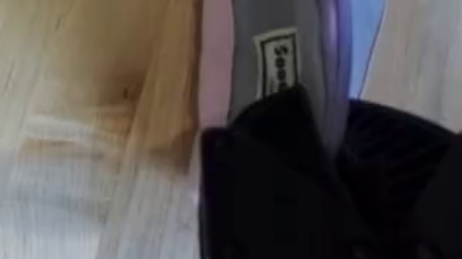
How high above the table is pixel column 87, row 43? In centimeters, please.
0.0 centimeters

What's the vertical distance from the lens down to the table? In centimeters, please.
25.5 centimeters

